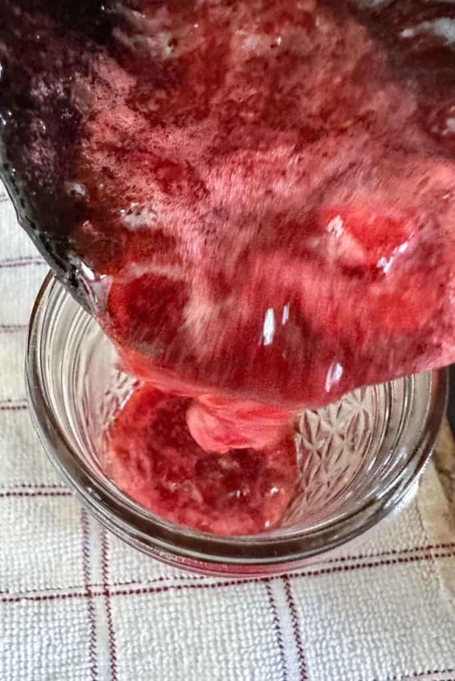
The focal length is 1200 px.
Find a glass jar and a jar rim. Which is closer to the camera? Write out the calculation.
Glass jar: pixel (330, 471), depth ≈ 26.3 cm
Jar rim: pixel (193, 541), depth ≈ 21.8 cm
Compare the depths: 21.8 < 26.3
Closer: jar rim
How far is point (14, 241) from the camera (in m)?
0.304
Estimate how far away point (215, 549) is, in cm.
21.8
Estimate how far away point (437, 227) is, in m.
0.192
